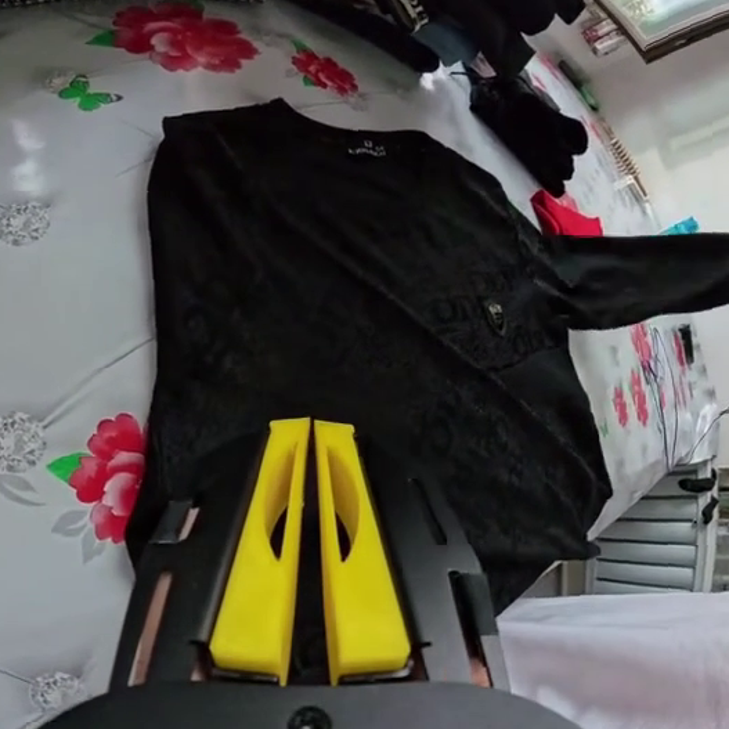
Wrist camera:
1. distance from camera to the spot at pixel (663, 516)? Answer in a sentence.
Along the camera's viewing axis, the spot at pixel (663, 516) is 1306 millimetres out.
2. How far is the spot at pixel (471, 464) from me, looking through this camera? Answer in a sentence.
Seen from the camera, the spot at pixel (471, 464) lies at a depth of 307 millimetres.
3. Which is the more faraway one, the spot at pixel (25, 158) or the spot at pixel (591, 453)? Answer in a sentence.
Of the spot at pixel (25, 158) and the spot at pixel (591, 453), the more distant from the viewpoint is the spot at pixel (591, 453).
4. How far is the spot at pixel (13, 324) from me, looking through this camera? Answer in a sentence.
The camera sees the spot at pixel (13, 324) at a depth of 156 millimetres.
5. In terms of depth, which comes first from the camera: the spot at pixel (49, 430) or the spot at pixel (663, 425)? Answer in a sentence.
In the depth comparison of the spot at pixel (49, 430) and the spot at pixel (663, 425), the closer one is the spot at pixel (49, 430).
